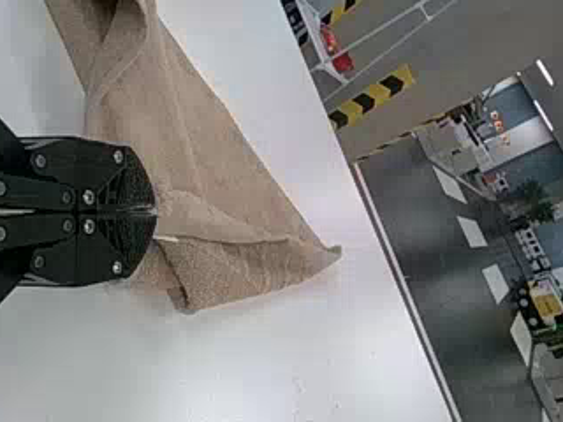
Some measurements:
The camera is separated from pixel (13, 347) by 0.7 ft.
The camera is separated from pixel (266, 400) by 1.0 ft.
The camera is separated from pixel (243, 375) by 1.0 ft.
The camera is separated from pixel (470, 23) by 6.4 ft.
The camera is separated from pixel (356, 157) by 9.9 ft.
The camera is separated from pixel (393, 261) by 10.2 ft.
